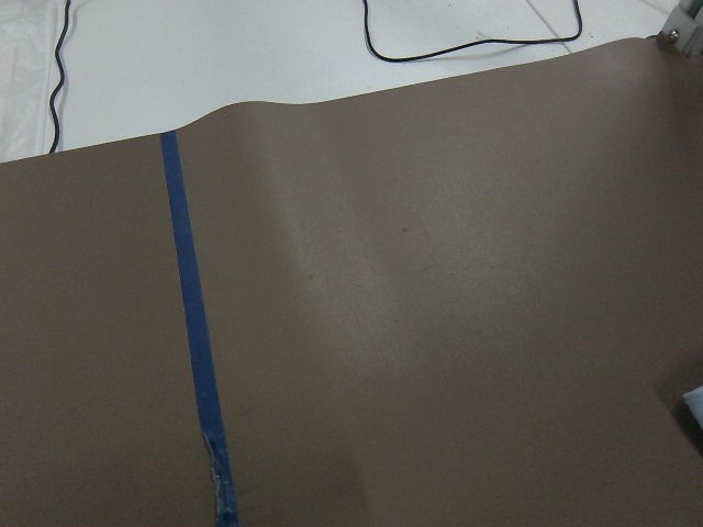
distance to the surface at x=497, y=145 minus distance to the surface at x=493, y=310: 0.06 m
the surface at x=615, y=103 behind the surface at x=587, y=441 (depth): 0.12 m
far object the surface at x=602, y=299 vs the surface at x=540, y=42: the surface at x=540, y=42
